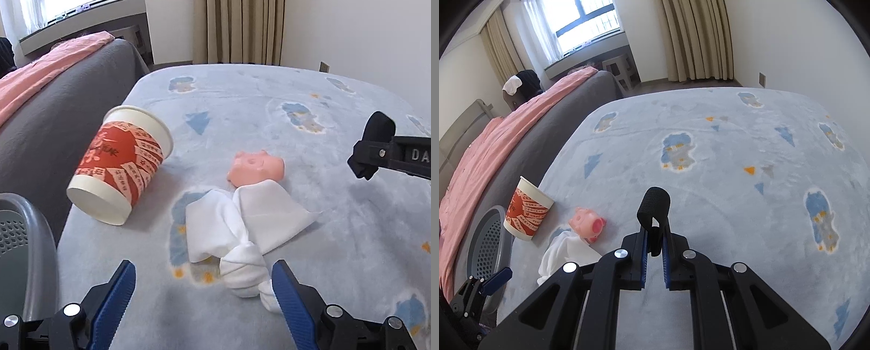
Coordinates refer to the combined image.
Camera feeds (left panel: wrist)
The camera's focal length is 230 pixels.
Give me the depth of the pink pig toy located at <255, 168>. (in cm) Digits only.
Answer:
18.3
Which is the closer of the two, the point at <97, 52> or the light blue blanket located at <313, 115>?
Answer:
light blue blanket located at <313, 115>
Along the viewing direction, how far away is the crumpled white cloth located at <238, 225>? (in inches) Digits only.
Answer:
5.5
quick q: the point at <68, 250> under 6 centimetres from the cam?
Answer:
no
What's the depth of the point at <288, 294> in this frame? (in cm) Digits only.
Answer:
8.6
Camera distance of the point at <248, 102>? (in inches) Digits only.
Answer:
13.0
